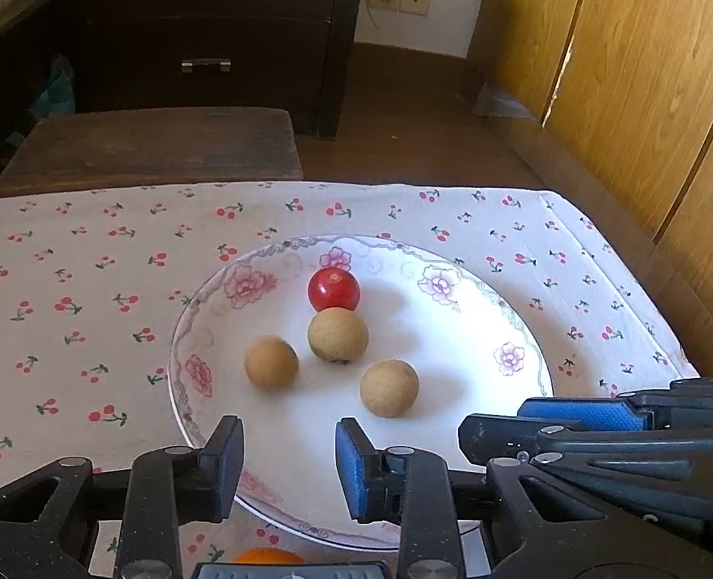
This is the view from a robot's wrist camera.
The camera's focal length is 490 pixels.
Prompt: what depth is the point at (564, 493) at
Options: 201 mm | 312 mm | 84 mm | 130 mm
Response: 84 mm

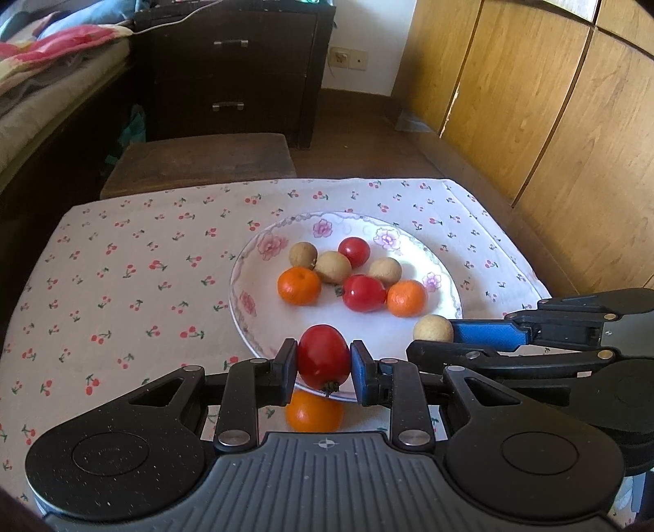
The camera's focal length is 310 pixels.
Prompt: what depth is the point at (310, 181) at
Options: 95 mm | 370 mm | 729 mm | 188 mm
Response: 370 mm

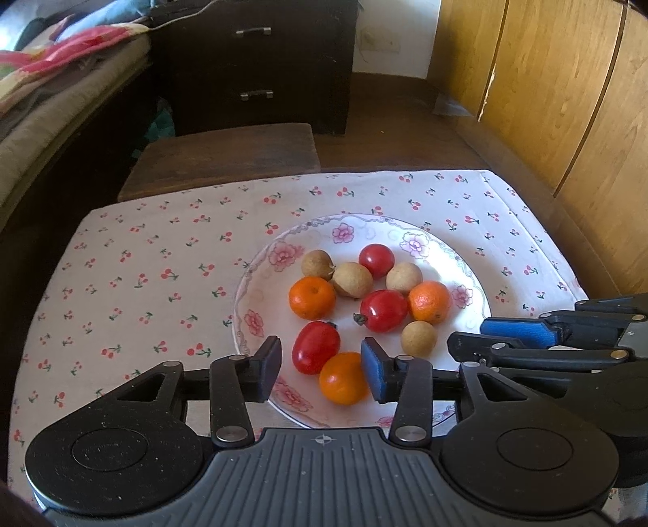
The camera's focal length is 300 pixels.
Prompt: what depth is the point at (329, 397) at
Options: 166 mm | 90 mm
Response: 166 mm

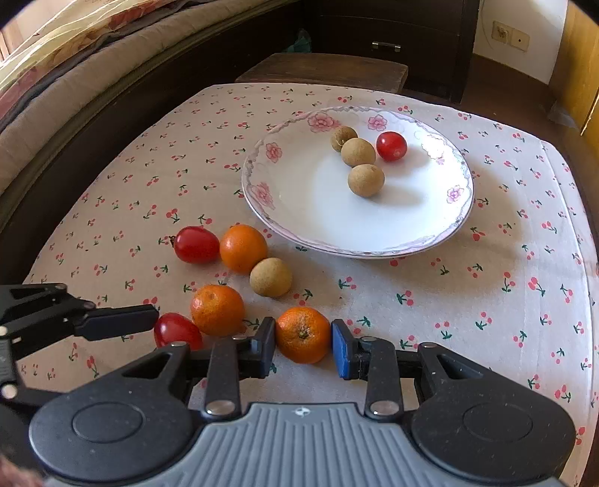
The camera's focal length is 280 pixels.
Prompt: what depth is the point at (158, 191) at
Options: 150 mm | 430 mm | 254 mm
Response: 254 mm

